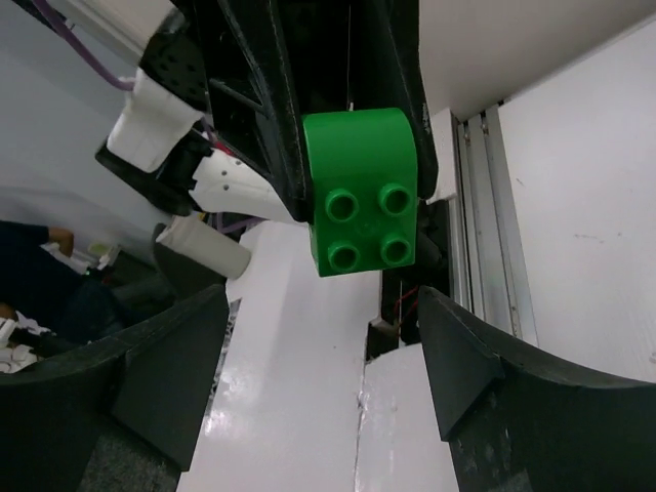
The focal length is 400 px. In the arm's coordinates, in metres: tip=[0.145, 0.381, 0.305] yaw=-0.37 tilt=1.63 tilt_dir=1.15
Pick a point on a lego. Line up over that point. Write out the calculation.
Lego: at (361, 192)
Where the gripper would land: (584, 466)
Gap right in the image ≈ 0.042 m (measured parallel to the ground, though from here the point appears left of the landing spot)
Gap up in the image ≈ -0.001 m
Image right, in the arm's axes = (cos(yaw), sin(yaw)) = (cos(-0.37), sin(-0.37)) = (0.932, -0.362)
Image up, in the arm's axes = (-sin(yaw), cos(yaw)) = (0.362, 0.932)
Move = gap right × image right + gap up × image up = 0.042 × (0.932, -0.362) + (-0.001) × (0.362, 0.932) = (0.039, -0.016) m
Target = tip + move = (0.145, 0.381) + (0.039, -0.016) = (0.184, 0.365) m
Distance to move = √(0.039² + (-0.016)²) = 0.042 m
Lined up before moving (within 0.02 m)? 0.042 ≥ 0.02, so no
